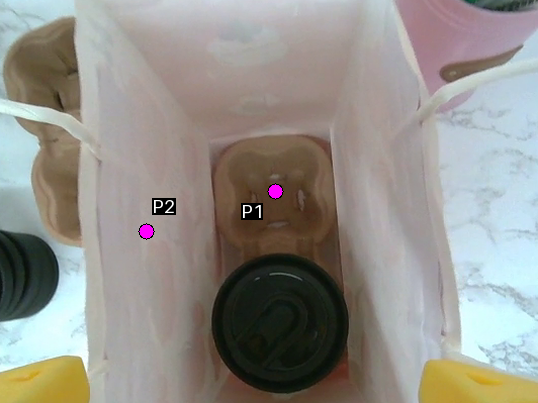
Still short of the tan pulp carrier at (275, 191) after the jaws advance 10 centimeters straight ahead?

Yes

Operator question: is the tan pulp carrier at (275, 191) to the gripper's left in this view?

No

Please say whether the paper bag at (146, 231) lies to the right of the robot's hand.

No

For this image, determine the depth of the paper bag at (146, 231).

18.7 centimeters

